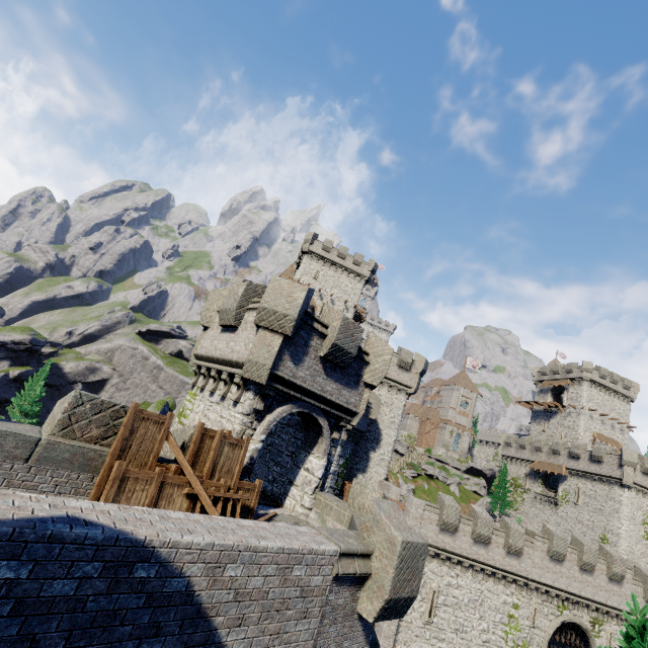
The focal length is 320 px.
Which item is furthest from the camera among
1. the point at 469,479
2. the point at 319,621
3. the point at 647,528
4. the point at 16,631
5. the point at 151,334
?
the point at 151,334

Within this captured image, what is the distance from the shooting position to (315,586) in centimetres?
651

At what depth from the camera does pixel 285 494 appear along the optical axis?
1294 cm

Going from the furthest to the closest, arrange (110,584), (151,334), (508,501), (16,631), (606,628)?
(151,334) → (508,501) → (606,628) → (110,584) → (16,631)

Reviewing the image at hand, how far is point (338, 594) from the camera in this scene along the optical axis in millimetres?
6992

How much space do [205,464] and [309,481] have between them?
15.8 ft

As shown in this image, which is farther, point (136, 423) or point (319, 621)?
point (136, 423)

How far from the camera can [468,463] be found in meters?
65.6

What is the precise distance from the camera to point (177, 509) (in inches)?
313

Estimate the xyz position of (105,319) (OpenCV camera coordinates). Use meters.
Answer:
(-49.41, -1.03, 73.38)

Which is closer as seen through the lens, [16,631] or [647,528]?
[16,631]

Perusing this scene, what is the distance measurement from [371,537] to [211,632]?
409 cm

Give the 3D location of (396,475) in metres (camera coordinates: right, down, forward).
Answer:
(12.54, 26.22, 56.12)

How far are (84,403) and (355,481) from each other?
8.81 metres

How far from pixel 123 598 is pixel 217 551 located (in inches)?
51.0

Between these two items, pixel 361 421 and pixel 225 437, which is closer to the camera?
pixel 225 437

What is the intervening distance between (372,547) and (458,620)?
2444 centimetres

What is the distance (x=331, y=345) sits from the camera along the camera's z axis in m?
11.9

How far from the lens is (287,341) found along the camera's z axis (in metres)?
11.2

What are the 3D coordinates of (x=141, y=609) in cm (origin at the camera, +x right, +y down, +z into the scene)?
(-251, 392, 446)

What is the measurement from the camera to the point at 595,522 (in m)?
40.4

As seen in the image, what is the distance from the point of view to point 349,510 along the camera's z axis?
1108 cm

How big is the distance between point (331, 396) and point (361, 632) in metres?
6.68
